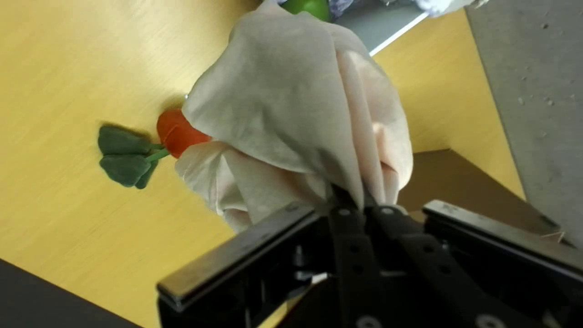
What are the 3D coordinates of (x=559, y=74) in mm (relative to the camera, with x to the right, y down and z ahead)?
(364, -124, 458)

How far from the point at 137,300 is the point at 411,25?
73.4 centimetres

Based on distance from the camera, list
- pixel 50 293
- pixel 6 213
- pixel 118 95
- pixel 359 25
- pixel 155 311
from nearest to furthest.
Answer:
pixel 155 311 → pixel 359 25 → pixel 118 95 → pixel 6 213 → pixel 50 293

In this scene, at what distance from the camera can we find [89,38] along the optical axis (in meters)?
0.459

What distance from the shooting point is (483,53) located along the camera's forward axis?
580 millimetres

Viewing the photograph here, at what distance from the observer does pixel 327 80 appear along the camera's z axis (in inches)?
5.82

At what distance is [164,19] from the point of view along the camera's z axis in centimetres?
46.7

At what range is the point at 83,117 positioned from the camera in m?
0.509

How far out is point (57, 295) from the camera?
657 millimetres

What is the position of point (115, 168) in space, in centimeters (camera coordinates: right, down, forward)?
(-27.7, 0.4, 52.0)

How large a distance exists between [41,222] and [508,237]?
69.6 centimetres

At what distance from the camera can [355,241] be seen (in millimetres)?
102

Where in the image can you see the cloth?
(283,91)

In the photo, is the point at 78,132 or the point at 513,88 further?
the point at 513,88

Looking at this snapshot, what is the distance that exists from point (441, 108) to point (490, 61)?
0.109m

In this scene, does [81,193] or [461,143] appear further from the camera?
[461,143]

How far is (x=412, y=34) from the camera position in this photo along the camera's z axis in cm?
55.3

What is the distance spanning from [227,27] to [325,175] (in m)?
0.415
